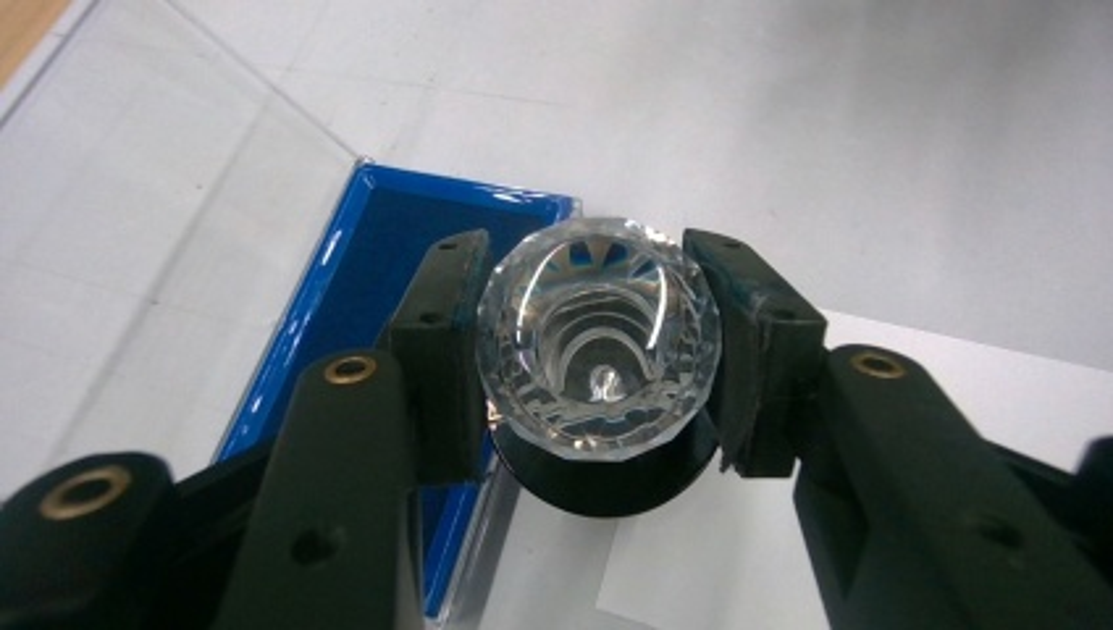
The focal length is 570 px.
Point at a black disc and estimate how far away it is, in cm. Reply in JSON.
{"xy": [597, 489], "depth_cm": 10.4}
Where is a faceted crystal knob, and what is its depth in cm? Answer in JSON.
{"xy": [597, 345], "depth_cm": 9.5}
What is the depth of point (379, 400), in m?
0.071
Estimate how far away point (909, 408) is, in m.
0.068
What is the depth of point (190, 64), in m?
0.271
